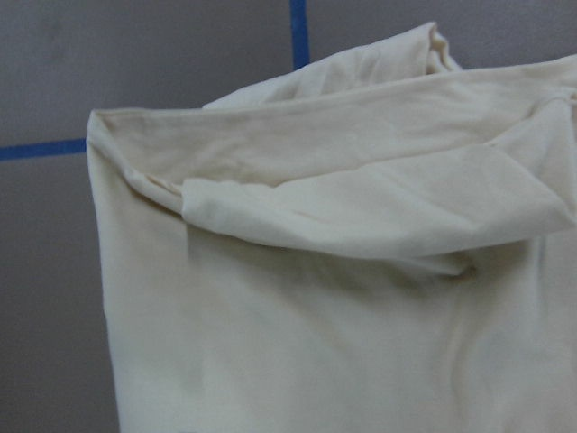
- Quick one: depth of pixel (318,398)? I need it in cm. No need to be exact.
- 22 cm
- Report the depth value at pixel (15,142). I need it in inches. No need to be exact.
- 11 in
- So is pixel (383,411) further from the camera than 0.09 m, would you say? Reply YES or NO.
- YES
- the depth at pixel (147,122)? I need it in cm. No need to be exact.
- 23 cm
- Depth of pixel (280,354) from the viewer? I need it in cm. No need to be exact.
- 22 cm
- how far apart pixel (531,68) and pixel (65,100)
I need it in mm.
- 283 mm
